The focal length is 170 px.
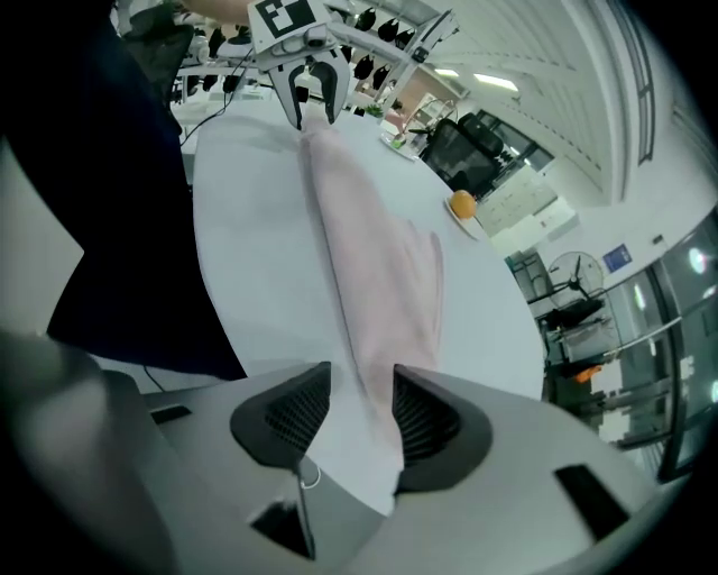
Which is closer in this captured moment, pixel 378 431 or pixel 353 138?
pixel 378 431

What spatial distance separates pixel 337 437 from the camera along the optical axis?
0.345ft

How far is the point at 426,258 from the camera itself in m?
0.24

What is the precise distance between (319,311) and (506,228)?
356.7cm

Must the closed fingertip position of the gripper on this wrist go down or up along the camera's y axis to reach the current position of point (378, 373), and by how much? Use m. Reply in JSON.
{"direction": "down", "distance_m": 0.025}

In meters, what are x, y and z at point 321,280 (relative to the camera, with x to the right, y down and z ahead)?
(-0.037, -0.005, 0.159)

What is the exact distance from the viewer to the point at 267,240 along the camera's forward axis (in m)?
0.15

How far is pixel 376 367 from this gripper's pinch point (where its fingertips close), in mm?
43

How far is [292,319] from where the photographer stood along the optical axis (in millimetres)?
132

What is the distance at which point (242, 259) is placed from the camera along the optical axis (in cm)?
13.3

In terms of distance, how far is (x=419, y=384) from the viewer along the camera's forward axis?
7.9cm

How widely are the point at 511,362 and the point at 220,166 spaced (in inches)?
22.99

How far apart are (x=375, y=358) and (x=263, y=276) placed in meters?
0.12

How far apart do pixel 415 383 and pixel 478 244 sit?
455mm

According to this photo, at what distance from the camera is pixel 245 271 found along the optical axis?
0.13m

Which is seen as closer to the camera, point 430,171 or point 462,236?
point 462,236

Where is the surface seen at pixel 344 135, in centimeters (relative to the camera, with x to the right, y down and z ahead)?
(-4.1, -38.4, 35.0)

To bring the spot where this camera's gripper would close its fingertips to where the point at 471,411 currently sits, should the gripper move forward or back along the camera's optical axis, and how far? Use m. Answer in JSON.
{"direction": "back", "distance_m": 0.054}

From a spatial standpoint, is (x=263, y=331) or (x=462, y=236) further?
(x=462, y=236)

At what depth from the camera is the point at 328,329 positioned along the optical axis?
0.14 metres

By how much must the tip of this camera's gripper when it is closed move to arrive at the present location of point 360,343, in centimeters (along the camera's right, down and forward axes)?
(0.7, -0.3, 3.6)

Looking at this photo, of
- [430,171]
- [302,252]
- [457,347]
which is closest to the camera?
[302,252]

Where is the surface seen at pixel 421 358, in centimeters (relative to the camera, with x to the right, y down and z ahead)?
(6.1, 7.5, 15.8)

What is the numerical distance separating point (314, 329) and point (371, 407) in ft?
0.28

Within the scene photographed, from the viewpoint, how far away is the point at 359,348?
0.14 metres

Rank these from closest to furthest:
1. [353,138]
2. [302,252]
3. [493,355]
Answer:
[302,252] → [493,355] → [353,138]

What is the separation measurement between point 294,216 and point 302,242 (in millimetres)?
38
